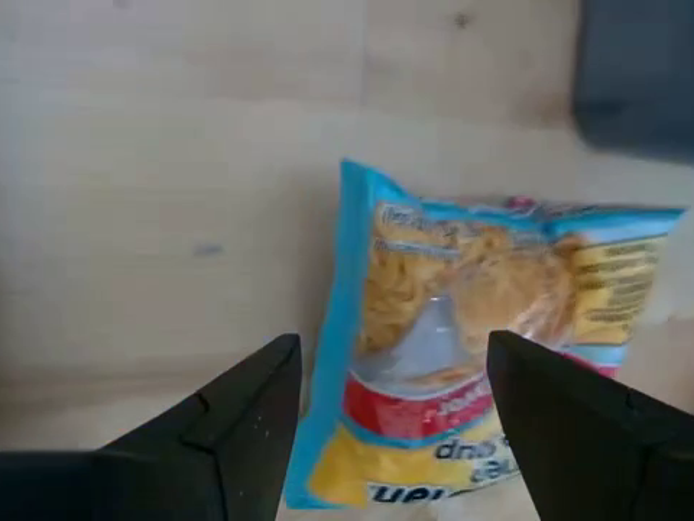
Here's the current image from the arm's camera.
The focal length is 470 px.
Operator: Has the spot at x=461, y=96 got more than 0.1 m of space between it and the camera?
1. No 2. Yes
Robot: 2
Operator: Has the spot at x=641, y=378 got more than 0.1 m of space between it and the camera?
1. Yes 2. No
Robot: 1
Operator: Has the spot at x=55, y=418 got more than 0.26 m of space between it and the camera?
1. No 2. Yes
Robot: 1
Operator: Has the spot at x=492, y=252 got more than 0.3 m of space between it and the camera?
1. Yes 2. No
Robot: 2
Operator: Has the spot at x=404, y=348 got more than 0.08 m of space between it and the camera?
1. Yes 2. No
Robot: 1
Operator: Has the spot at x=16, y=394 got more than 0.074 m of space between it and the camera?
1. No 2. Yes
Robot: 2
